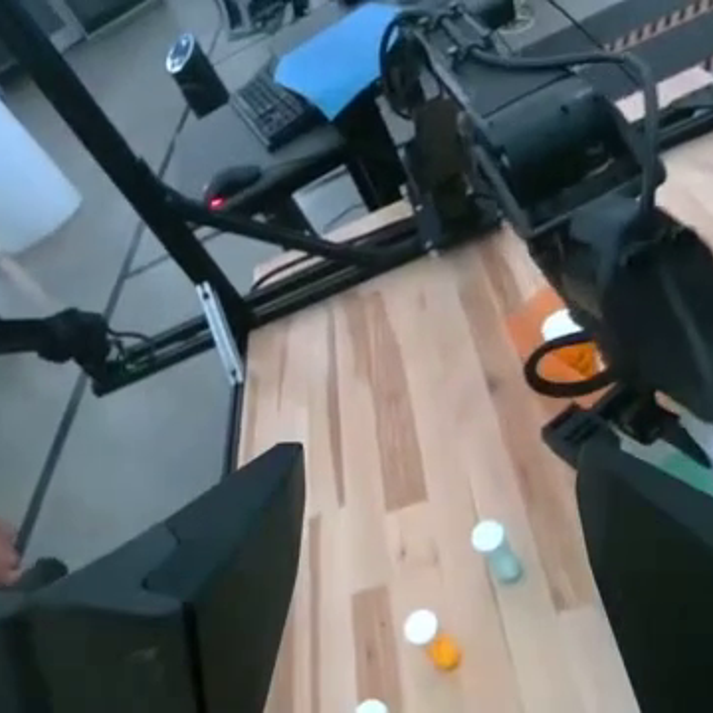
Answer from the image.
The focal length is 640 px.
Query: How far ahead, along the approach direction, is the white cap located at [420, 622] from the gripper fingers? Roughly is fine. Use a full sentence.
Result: Projected onto the approach axis, the distance from the fingertips to the white cap located at [420, 622] comes to 29 cm.
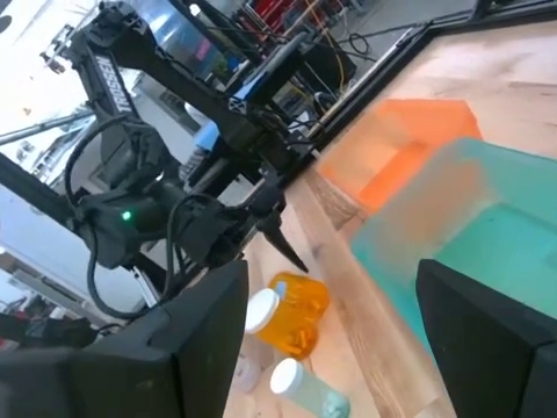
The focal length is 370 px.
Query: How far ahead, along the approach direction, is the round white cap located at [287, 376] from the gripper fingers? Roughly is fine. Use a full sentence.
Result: Projected onto the approach axis, the distance from the fingertips to the round white cap located at [287, 376] comes to 11 cm.
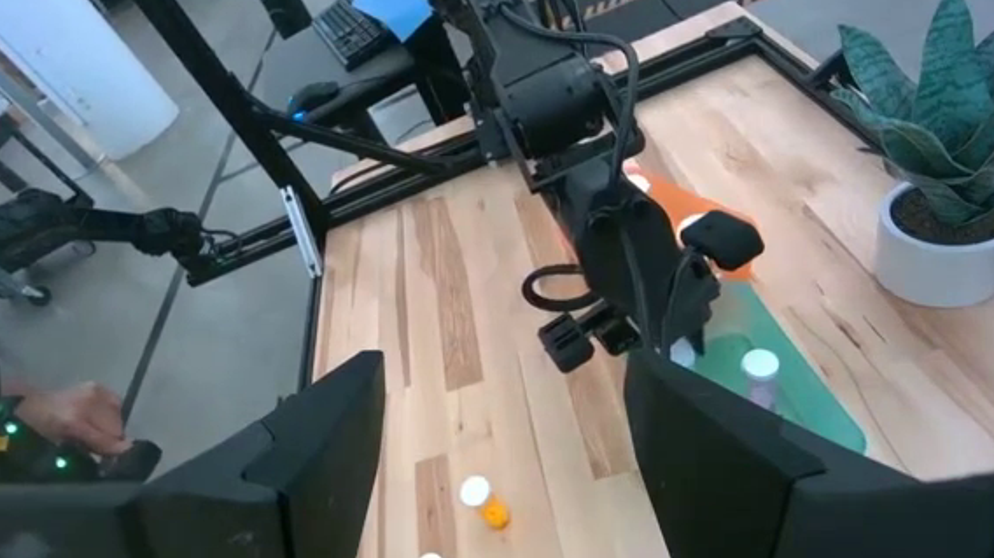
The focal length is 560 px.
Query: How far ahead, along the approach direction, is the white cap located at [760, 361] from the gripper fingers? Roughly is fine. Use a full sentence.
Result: Projected onto the approach axis, the distance from the fingertips to the white cap located at [760, 361] comes to 31 cm.
